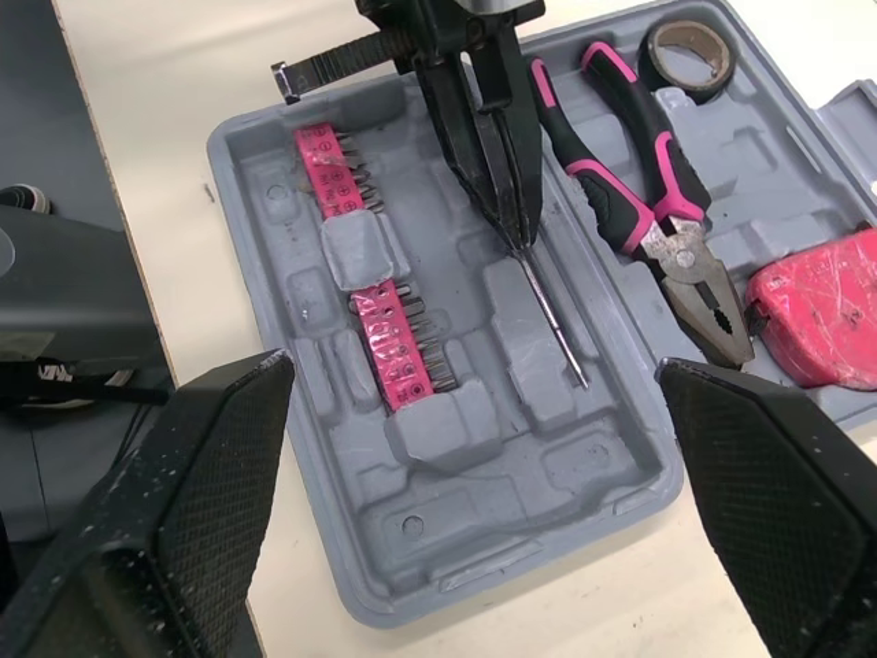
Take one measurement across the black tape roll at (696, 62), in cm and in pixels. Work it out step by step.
Real size ≈ 4.2 cm
Opposite edges: (642, 47), (732, 72)
Apparent size = √((732 - 642)² + (72 - 47)²) = 93 px
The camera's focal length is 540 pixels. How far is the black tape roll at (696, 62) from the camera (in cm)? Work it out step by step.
Depth = focal length · real size / apparent size = 540 · 4.2 / 93 = 24.4 cm
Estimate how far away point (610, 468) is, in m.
0.19
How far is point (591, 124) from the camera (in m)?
0.24
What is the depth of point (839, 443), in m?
0.07
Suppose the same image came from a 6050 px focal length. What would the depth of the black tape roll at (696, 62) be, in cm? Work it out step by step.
Depth = focal length · real size / apparent size = 6050 · 4.2 / 93 = 273.2 cm
